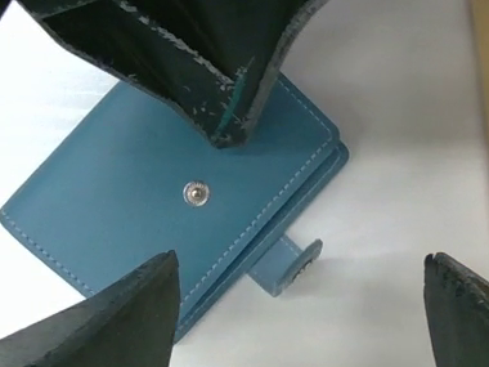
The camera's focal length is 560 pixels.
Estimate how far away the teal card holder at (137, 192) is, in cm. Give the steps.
Real size ≈ 9.4 cm
Edge pixels: (96, 107), (287, 285)
Size in the image = √((287 − 96)² + (285 − 107)²) = 261 px
Depth = focal length × real size ÷ size in the image = 560 × 9.4 ÷ 261 = 20.2 cm
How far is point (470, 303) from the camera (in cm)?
10.7
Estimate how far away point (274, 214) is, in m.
0.20
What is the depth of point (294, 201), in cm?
20.5
